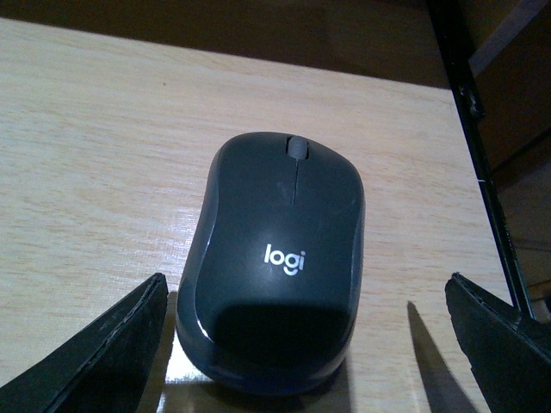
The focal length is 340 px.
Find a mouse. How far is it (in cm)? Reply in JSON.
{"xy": [269, 298], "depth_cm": 9.1}
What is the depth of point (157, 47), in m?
0.173
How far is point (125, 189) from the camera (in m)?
0.133
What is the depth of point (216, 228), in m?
0.100
